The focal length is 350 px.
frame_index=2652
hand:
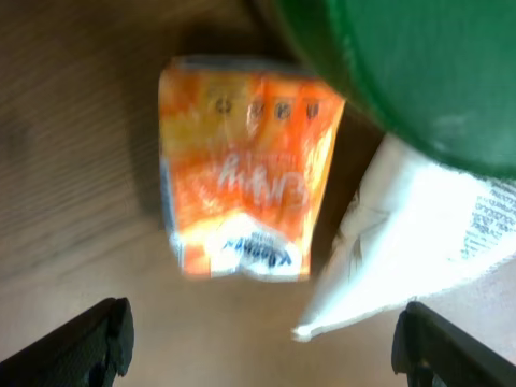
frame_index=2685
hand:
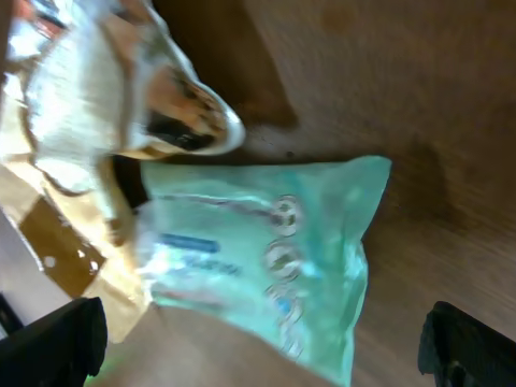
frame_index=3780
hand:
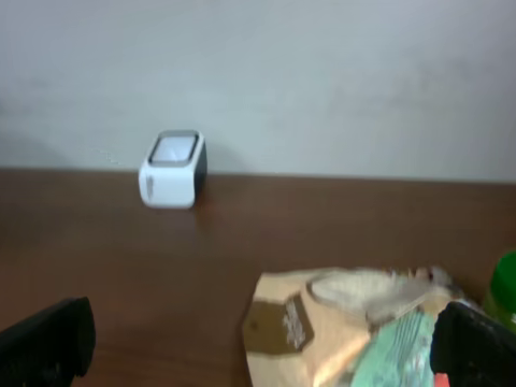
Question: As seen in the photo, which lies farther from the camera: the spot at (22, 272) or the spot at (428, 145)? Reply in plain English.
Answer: Farther: the spot at (428, 145)

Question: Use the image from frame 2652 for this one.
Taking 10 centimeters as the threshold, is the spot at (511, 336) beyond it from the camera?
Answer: yes

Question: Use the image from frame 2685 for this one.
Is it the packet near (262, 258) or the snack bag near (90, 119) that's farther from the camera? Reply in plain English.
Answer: The snack bag is further away.

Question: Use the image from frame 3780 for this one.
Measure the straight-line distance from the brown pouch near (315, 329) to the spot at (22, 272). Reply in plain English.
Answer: Just about 37 centimeters.

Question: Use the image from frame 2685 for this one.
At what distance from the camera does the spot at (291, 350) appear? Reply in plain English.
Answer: The camera is 13 centimeters from the spot at (291, 350).

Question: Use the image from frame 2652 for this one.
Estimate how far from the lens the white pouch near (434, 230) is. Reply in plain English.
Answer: Its depth is about 12 centimeters.

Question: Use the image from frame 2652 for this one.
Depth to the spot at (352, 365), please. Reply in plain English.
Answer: It's 22 centimeters away.

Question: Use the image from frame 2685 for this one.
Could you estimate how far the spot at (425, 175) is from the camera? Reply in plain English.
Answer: It's 12 centimeters away.

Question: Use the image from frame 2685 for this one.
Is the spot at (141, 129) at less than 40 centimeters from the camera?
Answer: yes

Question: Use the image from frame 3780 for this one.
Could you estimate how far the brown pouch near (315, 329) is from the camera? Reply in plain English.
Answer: 29 centimeters.

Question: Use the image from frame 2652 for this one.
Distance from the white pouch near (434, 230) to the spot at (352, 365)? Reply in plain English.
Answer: I'd say 14 centimeters.

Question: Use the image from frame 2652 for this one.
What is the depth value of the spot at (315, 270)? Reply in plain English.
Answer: 17 centimeters, roughly.

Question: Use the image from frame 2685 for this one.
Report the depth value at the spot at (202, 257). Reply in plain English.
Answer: Somewhere near 14 centimeters.

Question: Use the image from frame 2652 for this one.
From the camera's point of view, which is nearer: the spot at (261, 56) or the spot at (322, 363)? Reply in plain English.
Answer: The spot at (261, 56) is closer to the camera.

